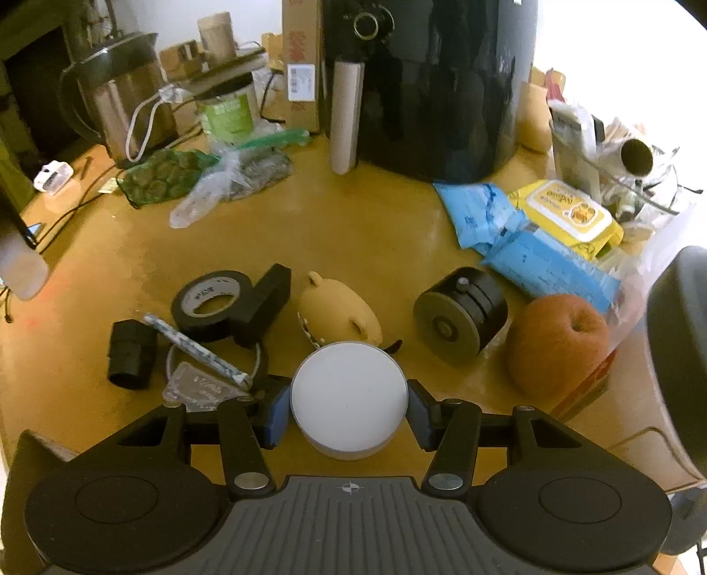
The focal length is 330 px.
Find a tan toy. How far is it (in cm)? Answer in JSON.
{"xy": [332, 314], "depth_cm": 20.9}
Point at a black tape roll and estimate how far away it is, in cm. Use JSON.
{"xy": [204, 328], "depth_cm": 23.2}
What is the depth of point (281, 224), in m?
0.345
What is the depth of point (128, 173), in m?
0.393
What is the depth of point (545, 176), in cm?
40.2
